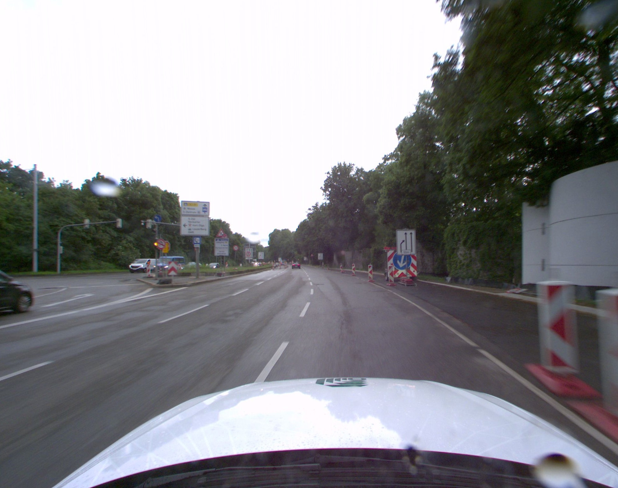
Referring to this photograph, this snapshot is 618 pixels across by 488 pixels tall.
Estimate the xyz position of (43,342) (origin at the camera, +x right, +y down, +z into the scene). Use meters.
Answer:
(-4.87, 1.83, 6.14)

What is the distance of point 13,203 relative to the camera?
39.8 m

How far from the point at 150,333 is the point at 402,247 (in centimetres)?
1571

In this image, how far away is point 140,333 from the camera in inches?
267

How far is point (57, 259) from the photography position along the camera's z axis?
3876cm

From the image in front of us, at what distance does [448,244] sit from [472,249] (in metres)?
2.29

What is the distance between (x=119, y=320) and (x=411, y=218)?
24309mm

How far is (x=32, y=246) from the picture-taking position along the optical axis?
37.7 m

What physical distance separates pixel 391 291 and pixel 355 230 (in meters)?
41.8

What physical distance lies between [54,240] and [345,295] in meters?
40.9

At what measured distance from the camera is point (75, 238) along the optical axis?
4144cm

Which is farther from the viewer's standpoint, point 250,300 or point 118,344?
point 250,300

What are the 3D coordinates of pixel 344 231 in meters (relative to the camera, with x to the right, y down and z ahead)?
(6.92, -2.31, 57.29)

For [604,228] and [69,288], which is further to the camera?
[69,288]

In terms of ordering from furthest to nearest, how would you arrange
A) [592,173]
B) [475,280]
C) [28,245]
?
1. [28,245]
2. [475,280]
3. [592,173]

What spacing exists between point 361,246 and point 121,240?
1619 inches

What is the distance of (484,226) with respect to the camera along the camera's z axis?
62.8 feet

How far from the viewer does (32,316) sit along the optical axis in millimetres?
8815

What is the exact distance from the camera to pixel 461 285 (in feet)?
57.1

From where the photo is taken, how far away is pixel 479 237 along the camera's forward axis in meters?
19.4

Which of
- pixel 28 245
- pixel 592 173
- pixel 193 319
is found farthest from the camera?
pixel 28 245

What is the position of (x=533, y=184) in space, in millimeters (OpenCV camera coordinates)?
(8717, -2252, 11304)

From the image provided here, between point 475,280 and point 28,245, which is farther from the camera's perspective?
point 28,245
